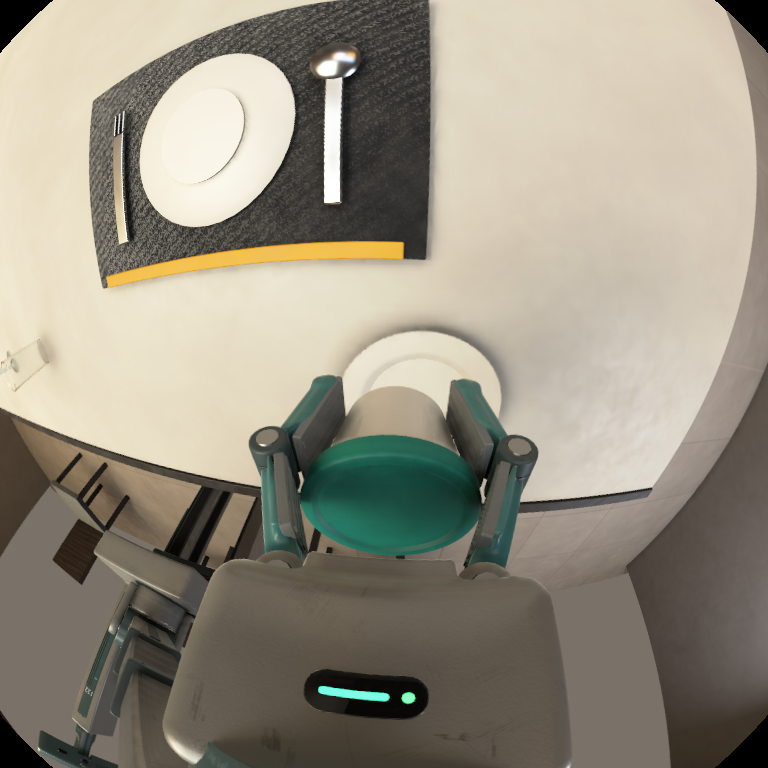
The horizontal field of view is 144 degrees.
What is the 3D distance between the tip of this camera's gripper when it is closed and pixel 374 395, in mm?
12

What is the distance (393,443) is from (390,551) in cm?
6.5

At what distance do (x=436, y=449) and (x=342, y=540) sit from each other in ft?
0.213

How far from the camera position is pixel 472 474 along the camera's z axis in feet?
0.328

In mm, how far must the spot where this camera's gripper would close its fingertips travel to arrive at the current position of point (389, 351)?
165

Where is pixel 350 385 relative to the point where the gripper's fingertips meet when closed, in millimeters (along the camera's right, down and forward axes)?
(-40, -11, 182)

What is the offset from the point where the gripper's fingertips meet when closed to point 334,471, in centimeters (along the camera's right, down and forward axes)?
(-2.1, 1.6, -3.9)

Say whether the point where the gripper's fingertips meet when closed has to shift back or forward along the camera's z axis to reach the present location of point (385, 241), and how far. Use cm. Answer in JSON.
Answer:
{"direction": "forward", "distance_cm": 10.8}

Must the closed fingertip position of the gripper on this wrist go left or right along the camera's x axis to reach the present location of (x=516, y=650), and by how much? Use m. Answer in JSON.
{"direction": "right", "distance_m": 0.017}

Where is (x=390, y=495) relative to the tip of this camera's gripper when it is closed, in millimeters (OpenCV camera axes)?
(-3, 27, -32)

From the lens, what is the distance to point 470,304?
0.277 meters

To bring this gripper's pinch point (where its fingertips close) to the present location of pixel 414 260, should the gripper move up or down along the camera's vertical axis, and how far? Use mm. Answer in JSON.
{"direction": "up", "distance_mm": 124}

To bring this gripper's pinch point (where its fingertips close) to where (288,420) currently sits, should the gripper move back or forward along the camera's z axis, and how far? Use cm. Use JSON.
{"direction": "back", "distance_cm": 2.4}

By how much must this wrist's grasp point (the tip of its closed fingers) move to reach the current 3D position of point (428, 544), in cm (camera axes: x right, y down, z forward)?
(1.4, 5.8, -1.5)

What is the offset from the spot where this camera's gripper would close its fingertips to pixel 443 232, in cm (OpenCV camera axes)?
(4.7, -14.6, 10.8)

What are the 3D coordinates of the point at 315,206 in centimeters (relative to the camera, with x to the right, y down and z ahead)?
(-6.0, -15.5, 23.1)

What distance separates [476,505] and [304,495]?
6.3 cm

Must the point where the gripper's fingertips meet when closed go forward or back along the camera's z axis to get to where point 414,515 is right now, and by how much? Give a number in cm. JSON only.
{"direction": "back", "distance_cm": 2.6}

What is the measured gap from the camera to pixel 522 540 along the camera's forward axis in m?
1.807

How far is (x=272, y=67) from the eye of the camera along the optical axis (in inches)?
5.99
